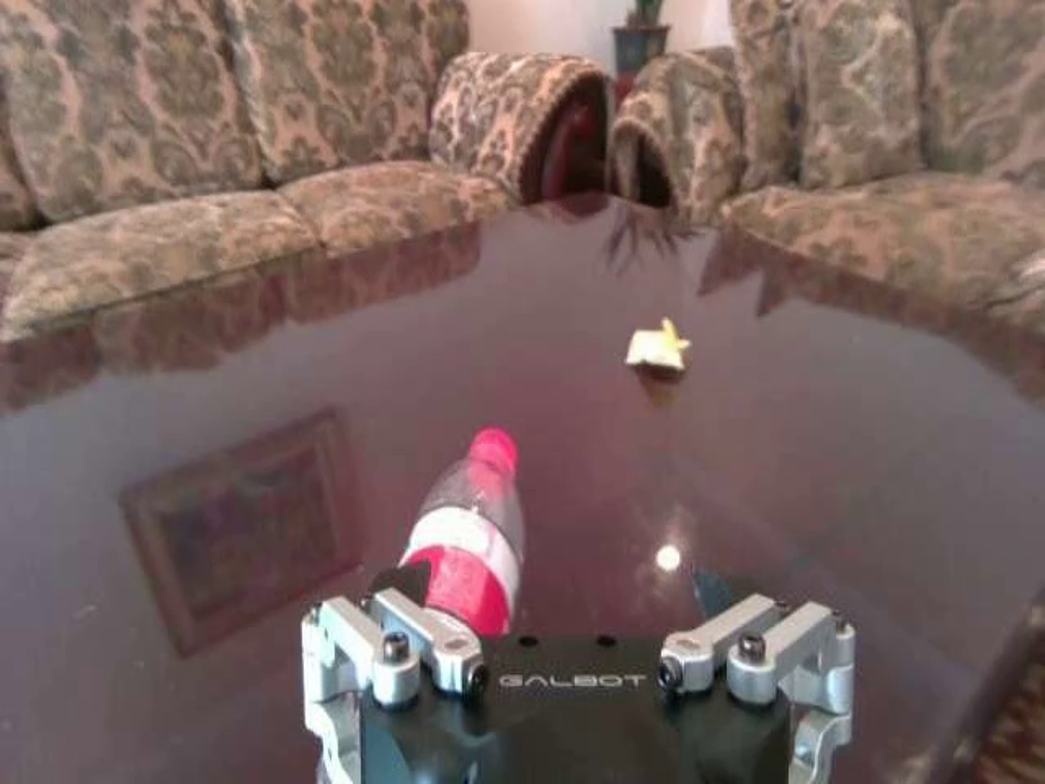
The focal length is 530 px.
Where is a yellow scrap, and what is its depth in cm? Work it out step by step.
Pixel: (657, 347)
Opposite edges: (632, 340), (687, 346)
Size in the image = sqrt((687 - 632)^2 + (346 - 340)^2) = 55 px
Physical size: about 6.1 cm
Distance from the camera = focal length * physical size / size in the image = 530 * 6.1 / 55 = 58.8 cm
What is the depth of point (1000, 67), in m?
1.28
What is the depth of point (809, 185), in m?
1.27
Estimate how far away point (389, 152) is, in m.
1.74
